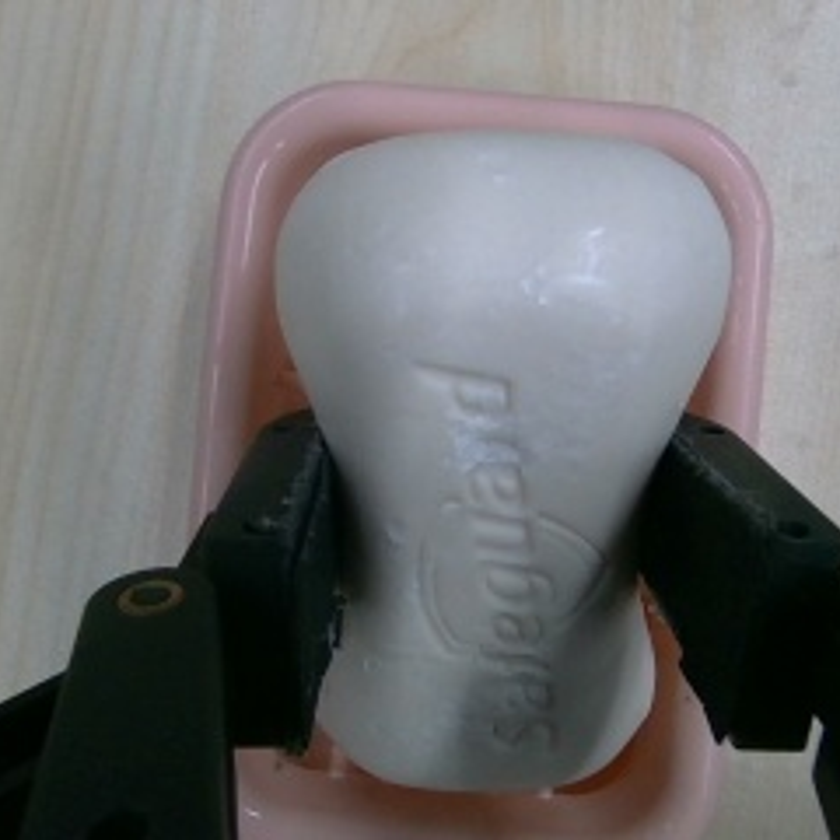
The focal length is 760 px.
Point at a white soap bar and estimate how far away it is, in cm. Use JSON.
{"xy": [502, 271], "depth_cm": 7.5}
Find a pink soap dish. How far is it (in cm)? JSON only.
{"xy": [306, 796], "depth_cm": 12.3}
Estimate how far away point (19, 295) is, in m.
0.154
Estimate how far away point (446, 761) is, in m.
0.090
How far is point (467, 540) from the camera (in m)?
0.083
